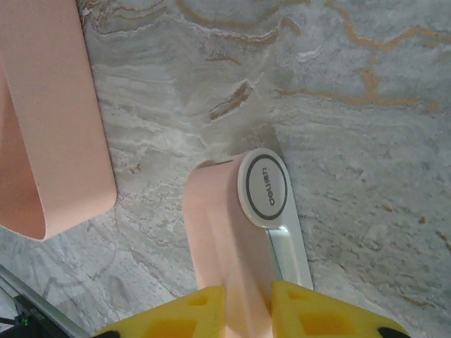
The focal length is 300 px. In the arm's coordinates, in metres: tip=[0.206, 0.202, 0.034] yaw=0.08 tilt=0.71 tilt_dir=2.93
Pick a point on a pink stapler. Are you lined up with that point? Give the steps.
Pink stapler: at (222, 229)
Spot straight below the gripper: (249, 296)
Gap right in the picture ~ -0.006 m
Gap up in the picture ~ 0.023 m
Picture right, in the arm's axes = (cos(yaw), sin(yaw)) = (cos(0.08), sin(0.08)) = (0.997, 0.080)
Picture up, in the arm's axes = (-sin(yaw), cos(yaw)) = (-0.080, 0.997)
Move = gap right * picture right + gap up * picture up = -0.006 * (0.997, 0.080) + 0.023 * (-0.080, 0.997) = (-0.008, 0.022) m
Goal = tip + move = (0.206, 0.202) + (-0.008, 0.022) = (0.198, 0.224) m
Length of the move = sqrt((-0.008)**2 + 0.022**2) = 0.023 m
Lined up (within 0.02 m)? 0.023 >= 0.02, so no
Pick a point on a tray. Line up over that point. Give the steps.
Tray: at (46, 114)
Spot straight below the gripper: (249, 296)
Gap right in the picture ~ -0.125 m
Gap up in the picture ~ 0.056 m
Picture right, in the arm's axes = (cos(yaw), sin(yaw)) = (cos(0.08), sin(0.08)) = (0.997, 0.080)
Picture up, in the arm's axes = (-sin(yaw), cos(yaw)) = (-0.080, 0.997)
Move = gap right * picture right + gap up * picture up = -0.125 * (0.997, 0.080) + 0.056 * (-0.080, 0.997) = (-0.129, 0.046) m
Goal = tip + move = (0.206, 0.202) + (-0.129, 0.046) = (0.077, 0.248) m
Length of the move = sqrt((-0.129)**2 + 0.046**2) = 0.137 m
Lined up to begin with (within 0.02 m)? 0.137 >= 0.02, so no
